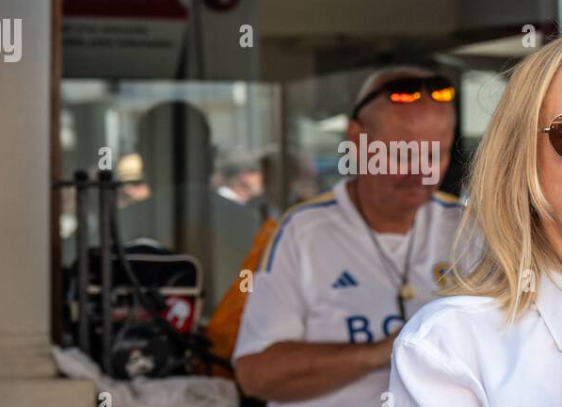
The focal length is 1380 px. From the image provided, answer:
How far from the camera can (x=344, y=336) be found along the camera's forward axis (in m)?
4.39

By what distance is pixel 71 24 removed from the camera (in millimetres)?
8881

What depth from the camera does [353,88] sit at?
32.2ft

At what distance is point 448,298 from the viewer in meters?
2.38

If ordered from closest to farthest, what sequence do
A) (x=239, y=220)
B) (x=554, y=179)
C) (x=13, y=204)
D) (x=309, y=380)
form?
(x=554, y=179)
(x=309, y=380)
(x=13, y=204)
(x=239, y=220)

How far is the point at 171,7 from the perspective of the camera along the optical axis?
31.0 ft

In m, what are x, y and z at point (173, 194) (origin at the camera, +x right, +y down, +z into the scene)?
(-0.70, -0.06, 9.16)

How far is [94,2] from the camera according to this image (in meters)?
8.95

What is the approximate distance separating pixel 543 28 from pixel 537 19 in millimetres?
555

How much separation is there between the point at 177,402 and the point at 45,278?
28.1 inches

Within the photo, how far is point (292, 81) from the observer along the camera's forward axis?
1030 cm

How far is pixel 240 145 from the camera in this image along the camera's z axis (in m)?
9.72

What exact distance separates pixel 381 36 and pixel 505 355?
8493 millimetres

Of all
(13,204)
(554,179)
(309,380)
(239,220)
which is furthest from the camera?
(239,220)

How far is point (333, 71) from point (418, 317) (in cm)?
808

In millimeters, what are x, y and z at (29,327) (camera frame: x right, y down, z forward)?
(-962, 476, 5381)

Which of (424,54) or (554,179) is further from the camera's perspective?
(424,54)

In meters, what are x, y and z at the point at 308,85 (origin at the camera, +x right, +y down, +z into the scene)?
(0.20, -0.88, 10.30)

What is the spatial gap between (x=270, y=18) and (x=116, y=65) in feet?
5.08

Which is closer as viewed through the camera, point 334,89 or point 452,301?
point 452,301

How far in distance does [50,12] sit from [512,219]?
12.1 ft

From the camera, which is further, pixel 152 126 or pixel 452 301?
pixel 152 126

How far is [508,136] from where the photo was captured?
94.4 inches
